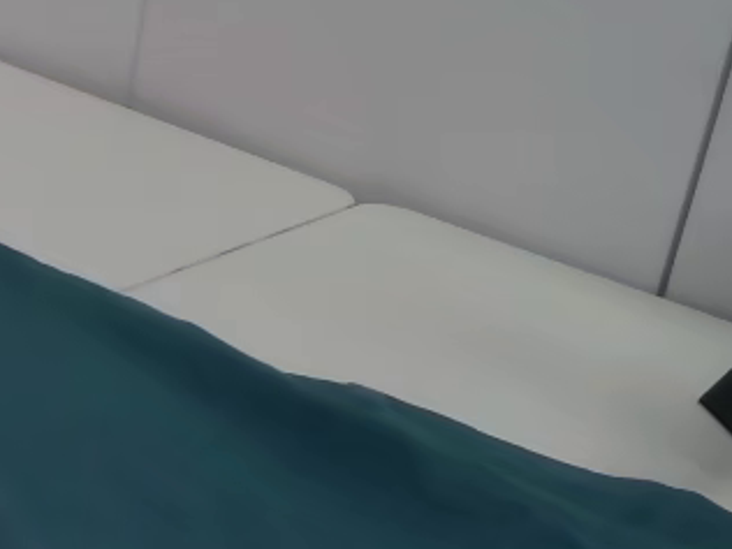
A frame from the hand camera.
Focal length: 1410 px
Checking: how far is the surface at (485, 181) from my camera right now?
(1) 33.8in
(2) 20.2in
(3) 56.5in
1
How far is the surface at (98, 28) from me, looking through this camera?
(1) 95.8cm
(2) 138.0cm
1
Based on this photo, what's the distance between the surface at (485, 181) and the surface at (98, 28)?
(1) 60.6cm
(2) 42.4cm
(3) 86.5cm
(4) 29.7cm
4
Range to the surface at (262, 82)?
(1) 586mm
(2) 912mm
2
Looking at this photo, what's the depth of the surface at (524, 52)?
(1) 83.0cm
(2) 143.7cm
1
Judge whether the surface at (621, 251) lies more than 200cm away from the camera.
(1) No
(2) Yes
1
